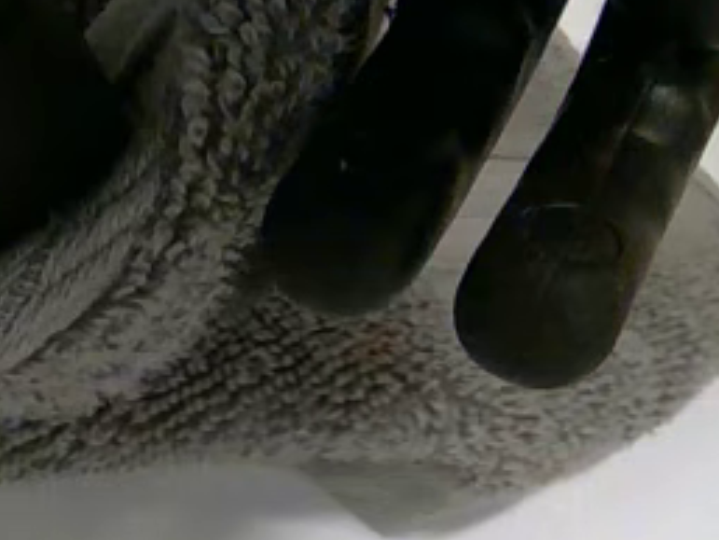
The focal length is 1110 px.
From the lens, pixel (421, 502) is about 206 mm away.
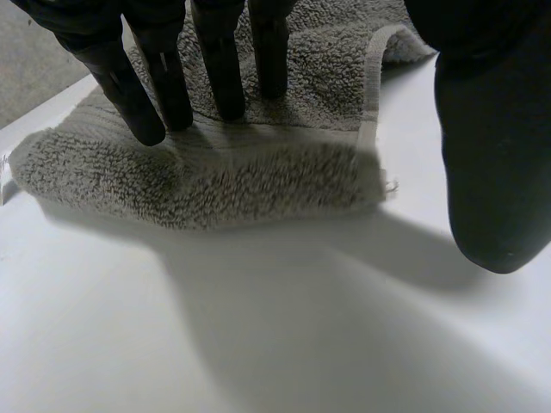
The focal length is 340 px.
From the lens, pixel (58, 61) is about 557 mm away.
